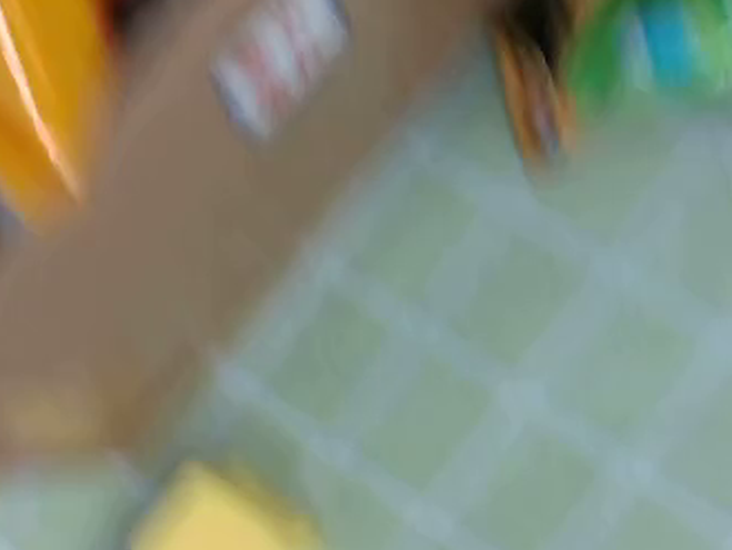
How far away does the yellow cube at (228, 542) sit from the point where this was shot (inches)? ~15.2 in
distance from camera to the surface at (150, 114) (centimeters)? ~30.6 cm
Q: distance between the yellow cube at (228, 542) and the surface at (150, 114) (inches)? ~5.4 in
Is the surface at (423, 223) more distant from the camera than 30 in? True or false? False
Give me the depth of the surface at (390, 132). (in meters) ~0.423 m
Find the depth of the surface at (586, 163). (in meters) ~0.406 m
